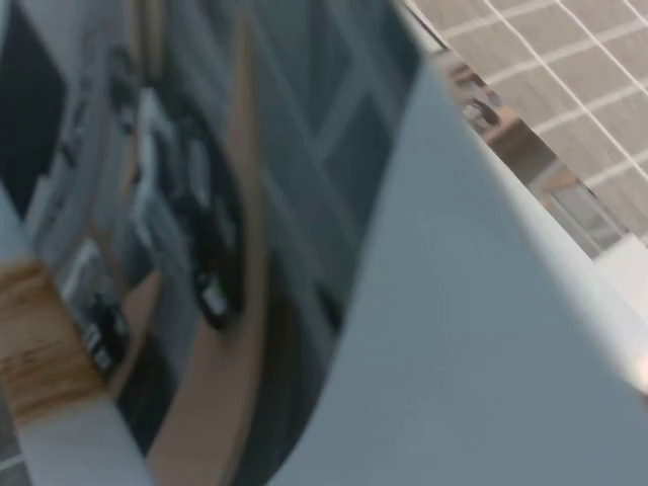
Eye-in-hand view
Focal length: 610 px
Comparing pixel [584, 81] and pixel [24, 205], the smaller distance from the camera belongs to pixel [24, 205].
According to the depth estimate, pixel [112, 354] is twenty-four centimetres from the camera.
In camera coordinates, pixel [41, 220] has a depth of twenty-four centimetres.
